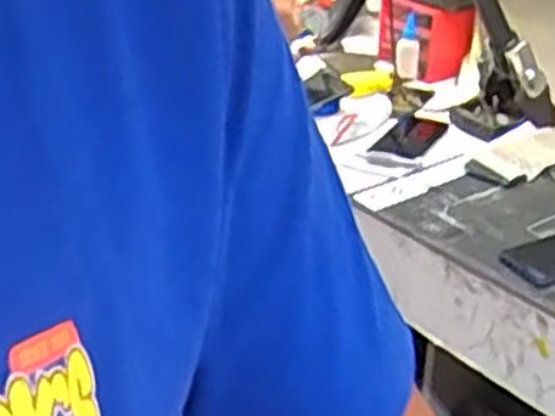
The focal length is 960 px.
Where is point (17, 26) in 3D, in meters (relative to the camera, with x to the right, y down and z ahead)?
(-0.048, -0.034, 0.182)

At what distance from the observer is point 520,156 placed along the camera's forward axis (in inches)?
46.96

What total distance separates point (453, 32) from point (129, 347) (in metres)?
1.221

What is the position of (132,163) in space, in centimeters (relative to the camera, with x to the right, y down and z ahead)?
(-3.0, -0.9, 19.9)

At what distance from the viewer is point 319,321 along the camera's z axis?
0.922 feet

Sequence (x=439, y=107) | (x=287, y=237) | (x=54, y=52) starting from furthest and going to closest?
(x=439, y=107), (x=287, y=237), (x=54, y=52)

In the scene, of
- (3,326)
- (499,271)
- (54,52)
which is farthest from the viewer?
(499,271)

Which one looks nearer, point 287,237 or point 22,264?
point 22,264

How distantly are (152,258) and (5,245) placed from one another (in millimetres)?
40

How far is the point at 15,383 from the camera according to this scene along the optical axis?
0.545ft

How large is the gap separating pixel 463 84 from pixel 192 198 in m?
1.175

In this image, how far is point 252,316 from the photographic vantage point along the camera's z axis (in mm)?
264

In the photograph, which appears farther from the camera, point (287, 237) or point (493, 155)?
point (493, 155)

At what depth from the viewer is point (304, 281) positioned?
277 millimetres

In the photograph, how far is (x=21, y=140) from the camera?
6.98 inches

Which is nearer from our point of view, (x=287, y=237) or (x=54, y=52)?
(x=54, y=52)

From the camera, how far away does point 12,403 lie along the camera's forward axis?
0.165 metres

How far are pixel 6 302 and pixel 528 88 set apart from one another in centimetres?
114.3

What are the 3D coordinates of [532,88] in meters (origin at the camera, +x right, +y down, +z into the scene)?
(0.332, -0.156, 1.235)

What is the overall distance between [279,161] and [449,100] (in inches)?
44.20

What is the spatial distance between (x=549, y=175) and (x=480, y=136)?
128 millimetres

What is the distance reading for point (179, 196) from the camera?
213mm

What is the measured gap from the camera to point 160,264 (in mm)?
206
